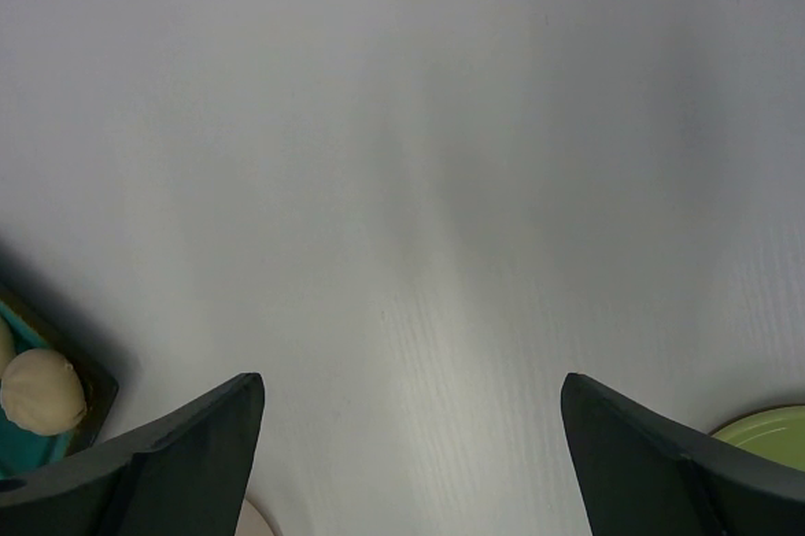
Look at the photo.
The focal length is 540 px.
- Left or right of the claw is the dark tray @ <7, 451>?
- Left.
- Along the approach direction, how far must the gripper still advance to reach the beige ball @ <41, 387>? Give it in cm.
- 10.2 centimeters.
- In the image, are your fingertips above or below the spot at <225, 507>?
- Above.
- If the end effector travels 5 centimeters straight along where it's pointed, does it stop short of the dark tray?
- Yep.
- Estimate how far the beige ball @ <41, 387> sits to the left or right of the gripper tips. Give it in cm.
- Left: 23.5 centimeters.
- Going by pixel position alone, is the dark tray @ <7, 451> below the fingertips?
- Yep.
